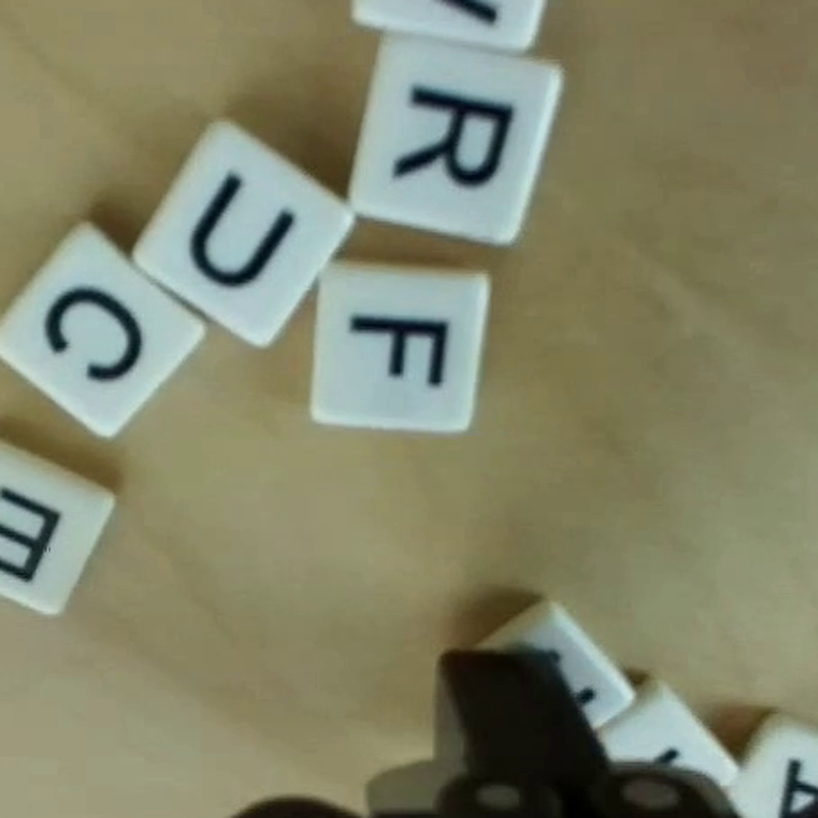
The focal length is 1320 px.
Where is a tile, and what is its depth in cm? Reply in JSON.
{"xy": [238, 242], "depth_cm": 14.5}
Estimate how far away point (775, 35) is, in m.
0.14
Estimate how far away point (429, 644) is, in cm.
17.3
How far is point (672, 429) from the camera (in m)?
0.16
